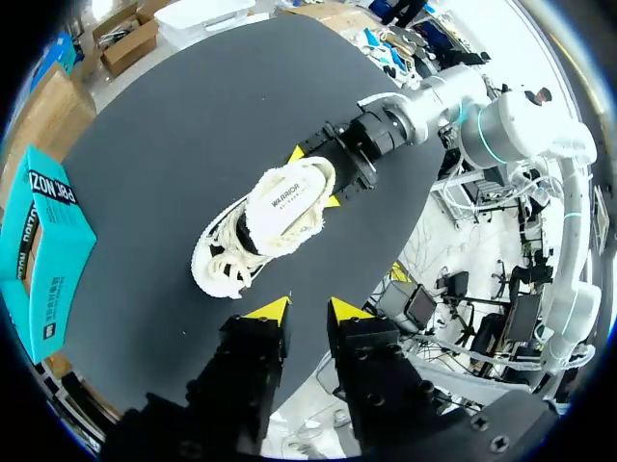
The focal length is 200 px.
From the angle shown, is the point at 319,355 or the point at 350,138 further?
the point at 319,355

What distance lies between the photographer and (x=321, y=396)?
107.1 cm

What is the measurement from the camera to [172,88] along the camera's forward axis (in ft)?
0.86

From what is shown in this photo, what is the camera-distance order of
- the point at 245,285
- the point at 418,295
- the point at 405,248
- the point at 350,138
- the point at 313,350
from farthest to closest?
1. the point at 405,248
2. the point at 418,295
3. the point at 313,350
4. the point at 350,138
5. the point at 245,285

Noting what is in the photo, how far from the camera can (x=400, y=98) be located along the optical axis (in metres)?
0.25

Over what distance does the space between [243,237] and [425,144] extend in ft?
1.78

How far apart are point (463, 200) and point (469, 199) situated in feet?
0.19

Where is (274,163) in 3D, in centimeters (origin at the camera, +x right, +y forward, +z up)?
(-6.1, 32.7, 10.6)

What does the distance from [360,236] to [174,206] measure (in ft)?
1.06

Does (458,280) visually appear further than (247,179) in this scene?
Yes

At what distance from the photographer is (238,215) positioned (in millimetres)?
217

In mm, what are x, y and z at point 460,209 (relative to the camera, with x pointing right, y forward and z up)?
(1387, 1517, 158)

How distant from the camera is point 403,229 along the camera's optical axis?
16.36 inches

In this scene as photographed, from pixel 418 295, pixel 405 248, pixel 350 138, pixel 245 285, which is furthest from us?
pixel 405 248

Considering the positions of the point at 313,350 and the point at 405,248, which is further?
the point at 405,248

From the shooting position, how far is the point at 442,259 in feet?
5.34

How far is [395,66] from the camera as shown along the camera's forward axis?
752 millimetres

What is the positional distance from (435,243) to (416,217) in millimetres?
1469

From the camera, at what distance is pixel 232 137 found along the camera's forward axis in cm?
30.5

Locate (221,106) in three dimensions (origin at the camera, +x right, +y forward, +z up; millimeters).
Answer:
(-163, 300, 220)

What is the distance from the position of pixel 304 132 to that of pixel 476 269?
274.8cm

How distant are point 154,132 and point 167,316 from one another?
31.5cm

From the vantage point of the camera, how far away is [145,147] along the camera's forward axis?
0.25 meters
